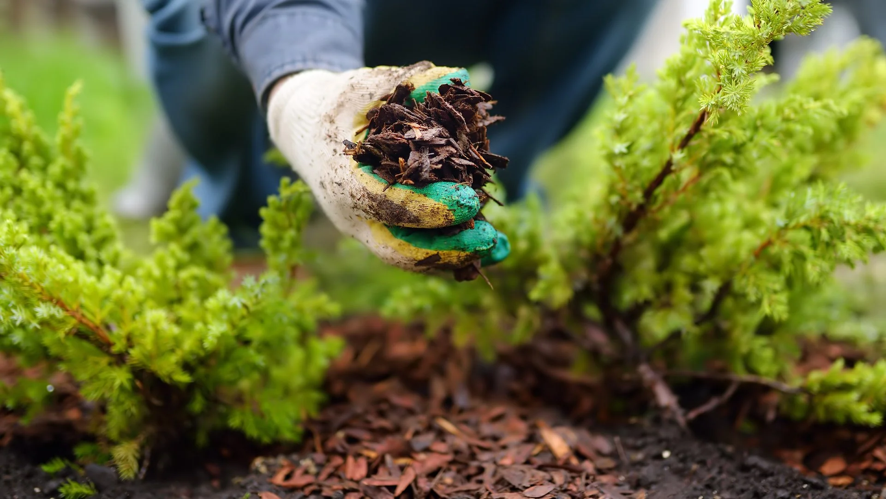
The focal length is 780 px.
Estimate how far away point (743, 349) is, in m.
0.627
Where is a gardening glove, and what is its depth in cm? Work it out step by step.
Pixel: (356, 185)
Opposite edges: (289, 76), (464, 266)
Size in the image = sqrt((464 - 289)^2 + (266 - 76)^2) = 258 px
Physical size: about 16.5 cm
Depth = focal length * physical size / size in the image = 780 * 16.5 / 258 = 49.9 cm
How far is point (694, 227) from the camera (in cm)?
63.1
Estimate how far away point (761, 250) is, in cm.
57.7
